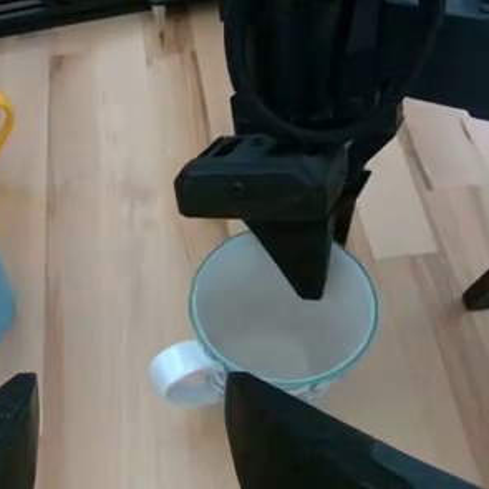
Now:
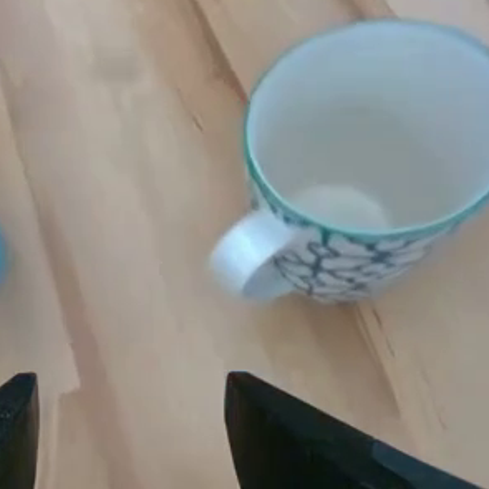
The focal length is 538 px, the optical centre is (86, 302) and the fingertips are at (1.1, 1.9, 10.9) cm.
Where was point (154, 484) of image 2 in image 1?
out of view
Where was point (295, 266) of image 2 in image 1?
[215, 385]
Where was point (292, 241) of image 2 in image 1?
[211, 368]
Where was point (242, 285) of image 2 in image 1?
[165, 393]
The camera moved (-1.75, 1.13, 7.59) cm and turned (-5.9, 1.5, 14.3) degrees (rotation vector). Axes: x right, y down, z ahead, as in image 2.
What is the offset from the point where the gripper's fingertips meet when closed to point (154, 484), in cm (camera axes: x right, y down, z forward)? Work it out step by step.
Match in image 1: out of view, so can't triangulate
Depth by eye ≈ 26.1 cm
Right of the camera = (x - centre x) · depth / focal length = (154 - 86) · 26.1 / 538 = 3.3 cm
Down from the camera = (y - centre y) · depth / focal length = (484 - 302) · 26.1 / 538 = 8.8 cm
Offset = (right, down, depth) - fingertips = (3.3, 8.8, 26.1) - (1.1, 1.9, 10.9) = (2.2, 6.9, 15.2) cm
Would the fingertips close on that exact spot? no
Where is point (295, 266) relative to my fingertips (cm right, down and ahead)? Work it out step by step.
Match in image 1: (215, 385)
Lens distortion: small
With the camera's turn undone = (215, 385) rotated by (5.9, -1.5, -14.3) degrees = (209, 297)
Shift in x = 209 - 295 = -86 px
Pixels from centre = 209 - 86 = 123 px
Depth = (focal length · move right - pixels from centre · move ahead) / shift = (538 · (-1.75) - 123 · 7.59) / (-86) = (-941.5 - 933.57) / (-86) = -1875.07 / (-86) = 21.8 cm
Right of the camera = (x - centre x) · depth / focal length = (295 - 86) · 21.8 / 538 = 8.5 cm
Down from the camera = (y - centre y) · depth / focal length = (266 - 302) · 21.8 / 538 = -1.5 cm
Offset = (right, down, depth) - fingertips = (8.5, -1.5, 21.8) - (1.1, 1.9, 10.9) = (7.4, -3.4, 10.9) cm
Would the fingertips close on that exact spot? no
